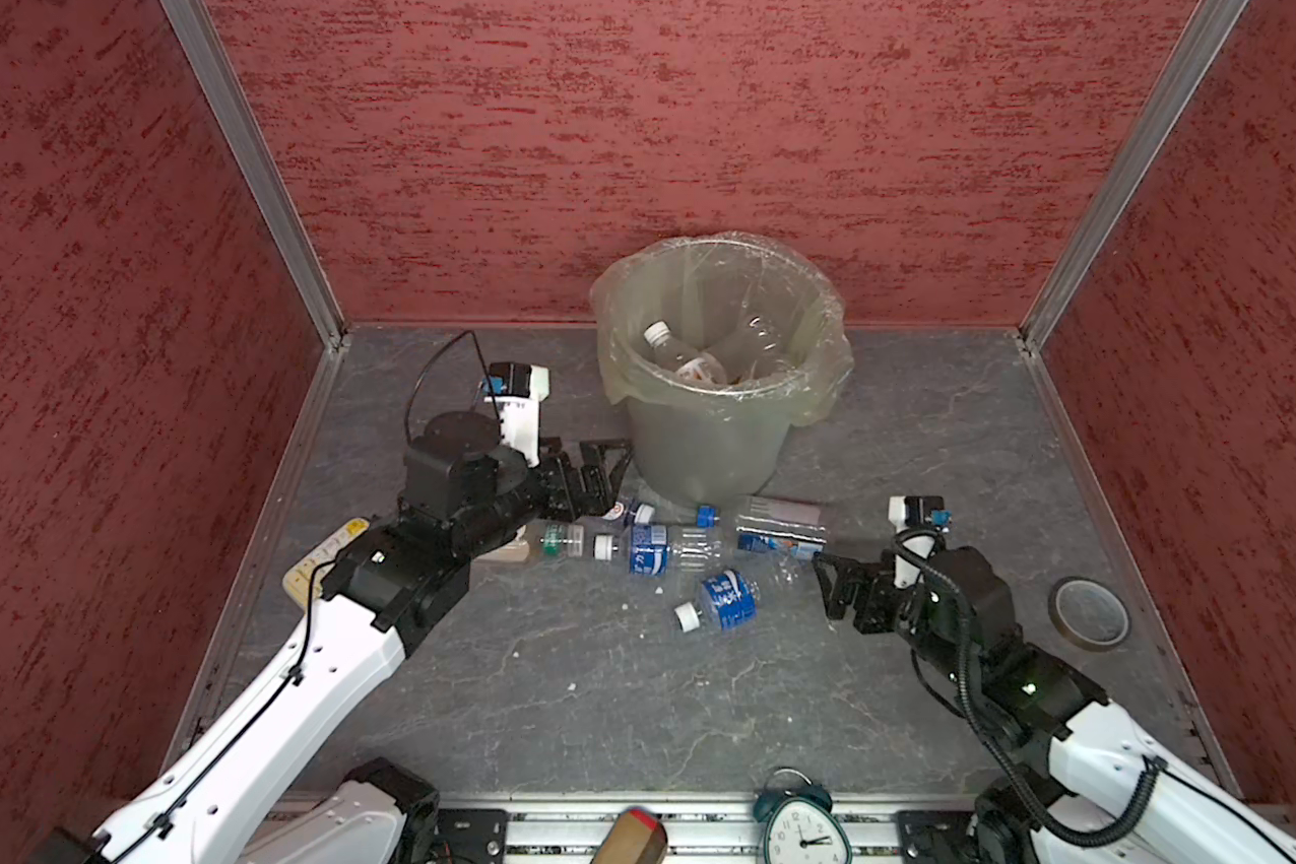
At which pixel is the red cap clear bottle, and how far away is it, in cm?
(755, 346), 96.5 cm
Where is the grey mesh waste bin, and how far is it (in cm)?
(715, 349), 103.0 cm
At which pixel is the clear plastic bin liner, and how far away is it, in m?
(716, 312), 1.014 m
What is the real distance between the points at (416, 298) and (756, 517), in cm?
67.3
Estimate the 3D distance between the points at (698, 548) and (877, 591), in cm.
25.3
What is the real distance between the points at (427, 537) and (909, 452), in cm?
76.4
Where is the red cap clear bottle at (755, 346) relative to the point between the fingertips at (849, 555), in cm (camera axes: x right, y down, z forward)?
-8.9, -24.7, 13.0
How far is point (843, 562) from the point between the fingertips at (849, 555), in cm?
10.2
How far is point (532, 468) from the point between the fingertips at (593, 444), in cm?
10.8
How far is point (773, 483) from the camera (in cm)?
104.7
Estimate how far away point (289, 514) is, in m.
1.038
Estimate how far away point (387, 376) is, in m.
1.176
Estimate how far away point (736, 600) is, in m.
0.877
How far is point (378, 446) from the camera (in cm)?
109.2
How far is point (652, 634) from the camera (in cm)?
91.0
